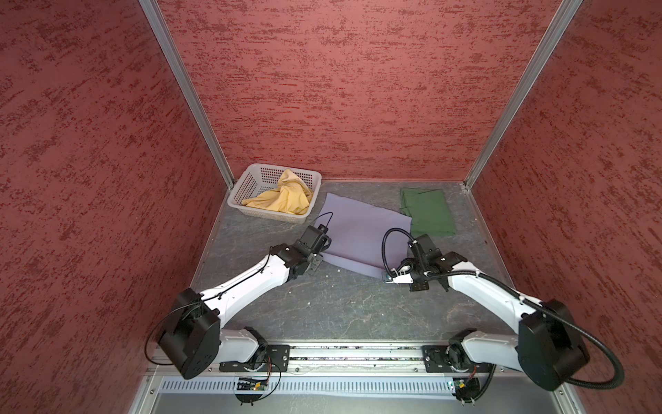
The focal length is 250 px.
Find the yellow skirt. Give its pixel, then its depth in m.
(292, 195), 0.989 m
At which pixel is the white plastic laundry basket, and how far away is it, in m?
(286, 194), 0.986 m
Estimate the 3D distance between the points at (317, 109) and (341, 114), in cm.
9.7
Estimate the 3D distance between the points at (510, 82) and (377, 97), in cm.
48.6
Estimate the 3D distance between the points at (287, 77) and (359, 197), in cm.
58.6
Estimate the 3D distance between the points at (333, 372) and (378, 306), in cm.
24.4
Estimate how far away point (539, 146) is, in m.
0.853
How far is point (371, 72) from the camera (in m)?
0.871
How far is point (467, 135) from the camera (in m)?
1.085
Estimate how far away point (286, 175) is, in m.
1.144
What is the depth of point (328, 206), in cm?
114.6
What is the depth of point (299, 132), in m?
1.063
